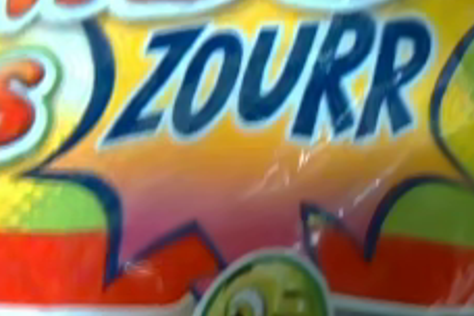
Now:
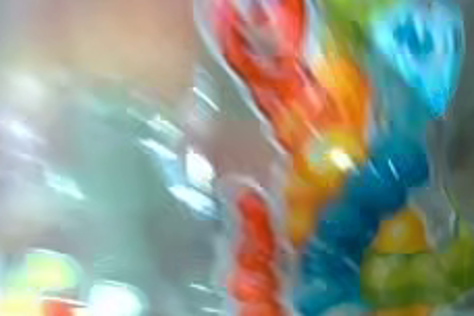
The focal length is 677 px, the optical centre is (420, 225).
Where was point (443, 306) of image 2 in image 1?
out of view
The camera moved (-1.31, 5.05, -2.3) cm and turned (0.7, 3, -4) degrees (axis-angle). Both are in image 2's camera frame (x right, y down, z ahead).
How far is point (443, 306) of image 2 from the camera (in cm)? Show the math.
In image 1: out of view, so can't triangulate
Depth by eye ~ 10.6 cm
